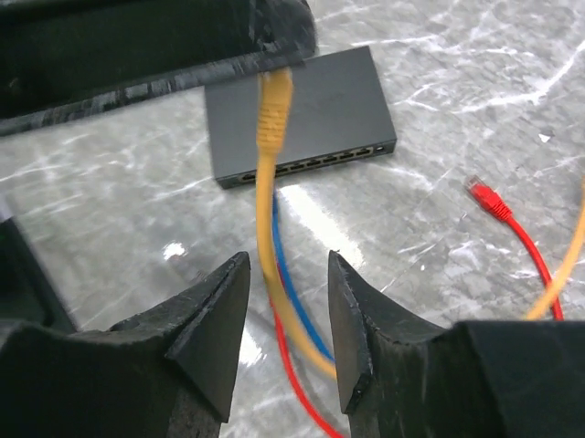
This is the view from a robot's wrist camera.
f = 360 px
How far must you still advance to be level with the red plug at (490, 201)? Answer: about 11.4 cm
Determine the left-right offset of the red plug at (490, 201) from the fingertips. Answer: right 15.8 cm
